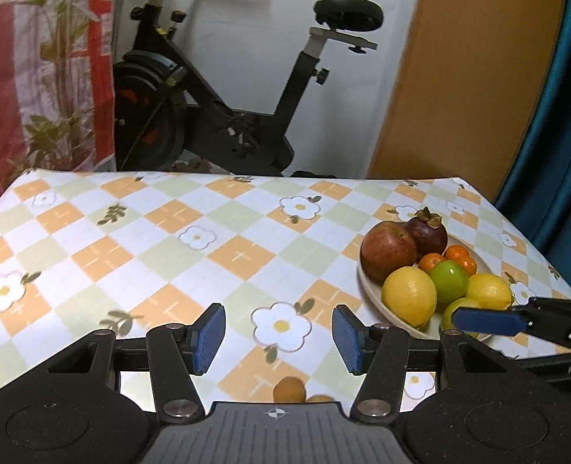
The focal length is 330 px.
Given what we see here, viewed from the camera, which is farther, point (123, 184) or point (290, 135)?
point (290, 135)

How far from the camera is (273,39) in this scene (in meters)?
1.084

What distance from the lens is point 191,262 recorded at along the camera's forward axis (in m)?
0.334

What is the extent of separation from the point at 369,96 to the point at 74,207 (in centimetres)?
109.4

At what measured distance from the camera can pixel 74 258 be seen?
11.92 inches

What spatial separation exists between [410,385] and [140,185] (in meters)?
0.416

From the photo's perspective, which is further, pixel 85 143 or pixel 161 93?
pixel 161 93

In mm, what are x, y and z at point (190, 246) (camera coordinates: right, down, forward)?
(-105, 16, 353)

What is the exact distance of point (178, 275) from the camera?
1.043 ft

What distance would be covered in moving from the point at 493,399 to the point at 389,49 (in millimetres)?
1244

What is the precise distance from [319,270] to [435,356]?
0.272 meters

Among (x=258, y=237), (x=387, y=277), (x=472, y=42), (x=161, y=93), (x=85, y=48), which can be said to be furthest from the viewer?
(x=161, y=93)

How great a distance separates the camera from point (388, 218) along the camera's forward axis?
1.531 ft

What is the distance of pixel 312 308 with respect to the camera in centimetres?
31.5

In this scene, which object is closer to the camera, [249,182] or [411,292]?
[411,292]

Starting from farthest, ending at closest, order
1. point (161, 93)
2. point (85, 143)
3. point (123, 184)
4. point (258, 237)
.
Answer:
point (161, 93) > point (85, 143) > point (123, 184) > point (258, 237)

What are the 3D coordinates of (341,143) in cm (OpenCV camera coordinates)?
(22.9, -35.5, 128.2)

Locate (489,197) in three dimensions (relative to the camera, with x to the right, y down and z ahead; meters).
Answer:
(0.475, -0.081, 0.655)

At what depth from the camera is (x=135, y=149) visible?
1138 millimetres

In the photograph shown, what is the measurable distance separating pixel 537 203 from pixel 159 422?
809 millimetres

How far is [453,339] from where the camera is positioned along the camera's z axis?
0.277 ft

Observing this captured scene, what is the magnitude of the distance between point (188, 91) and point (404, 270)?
0.970 metres

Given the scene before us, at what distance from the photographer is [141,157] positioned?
1.158 m
